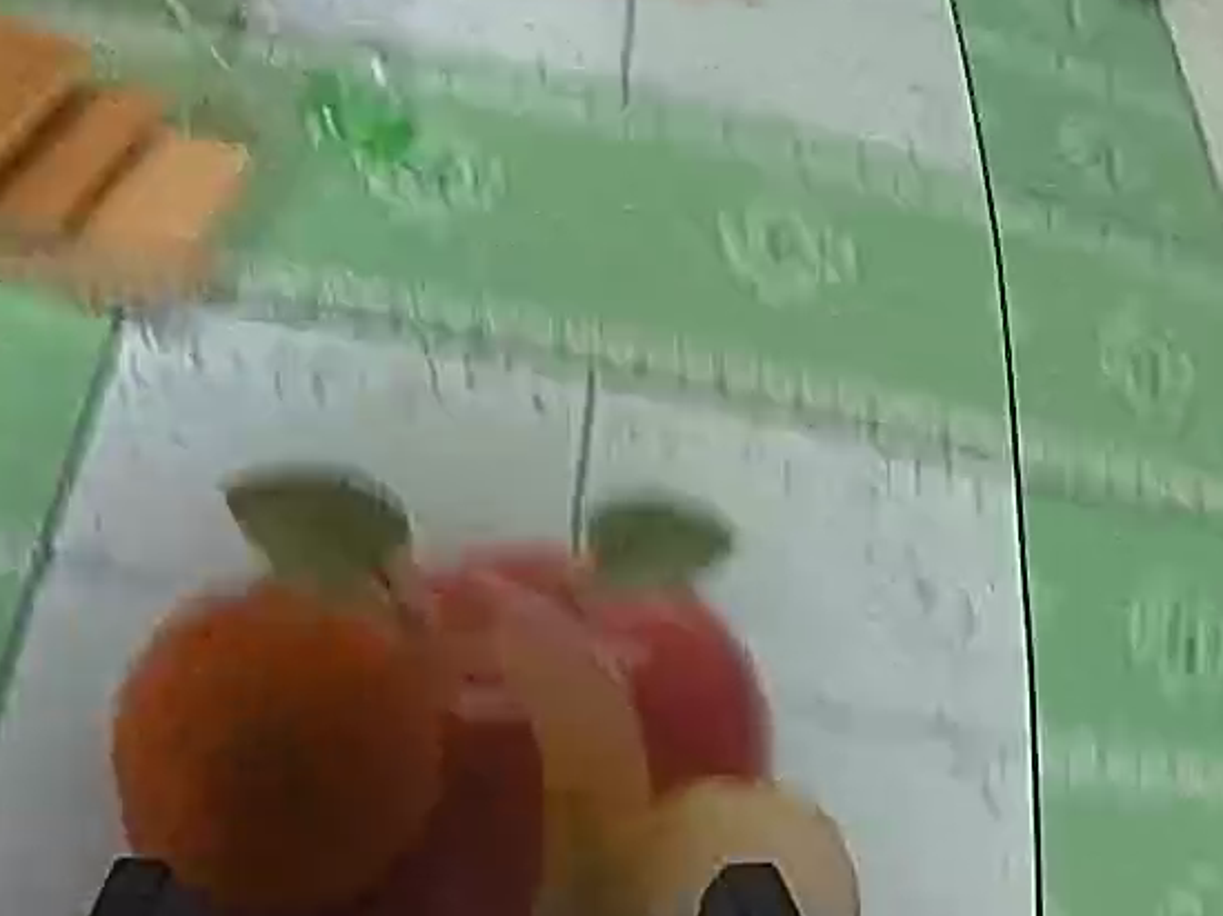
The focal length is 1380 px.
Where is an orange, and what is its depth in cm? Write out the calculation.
Position in the image: (281, 728)
Edge pixels: (112, 749), (439, 749)
Size in the image = 439 - 112 = 327 px
Actual size: about 3.9 cm
Distance = focal length * actual size / size in the image = 1380 * 3.9 / 327 = 16.5 cm
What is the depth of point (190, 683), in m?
0.17
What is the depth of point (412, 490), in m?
0.18
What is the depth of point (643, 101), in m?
0.23
